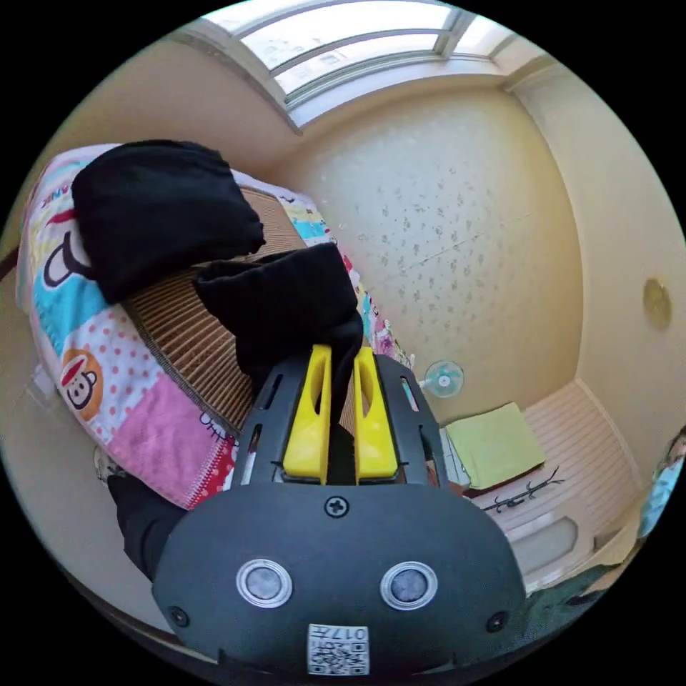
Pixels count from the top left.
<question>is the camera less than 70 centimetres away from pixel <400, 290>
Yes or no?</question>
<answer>No.</answer>
